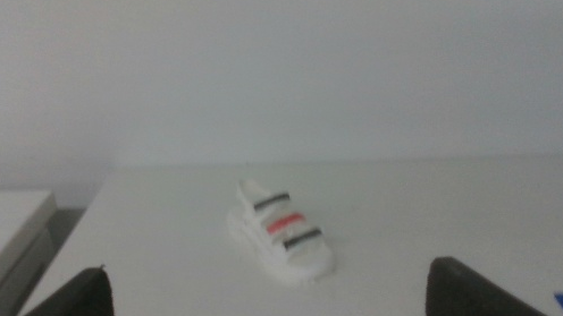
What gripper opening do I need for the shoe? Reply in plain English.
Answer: Somewhere near 5.7 centimeters.
